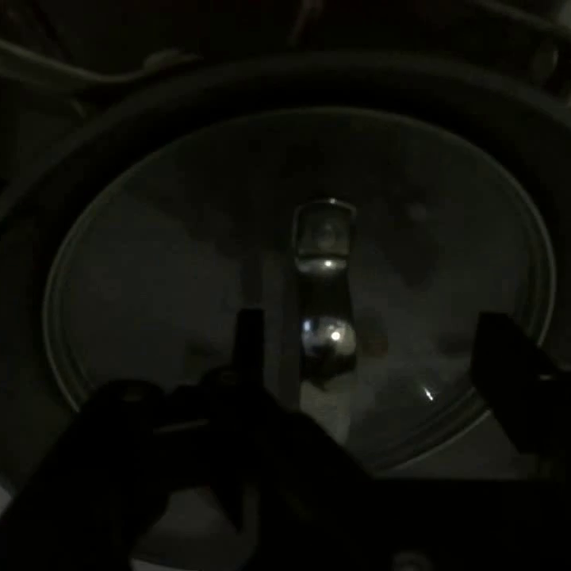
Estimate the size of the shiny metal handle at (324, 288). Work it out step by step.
Physical size ≈ 4.9 cm
Edge pixels: (324, 200), (325, 380)
Apparent size = sqrt((325 - 324)^2 + (380 - 200)^2) = 180 px
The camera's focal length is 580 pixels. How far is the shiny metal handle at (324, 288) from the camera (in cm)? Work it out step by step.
Distance = focal length * physical size / apparent size = 580 * 4.9 / 180 = 15.8 cm
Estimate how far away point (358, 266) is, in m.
0.184
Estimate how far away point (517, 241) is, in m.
0.173
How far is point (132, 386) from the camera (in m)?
0.115
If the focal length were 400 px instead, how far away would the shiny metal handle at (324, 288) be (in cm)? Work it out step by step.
Distance = focal length * physical size / apparent size = 400 * 4.9 / 180 = 10.9 cm
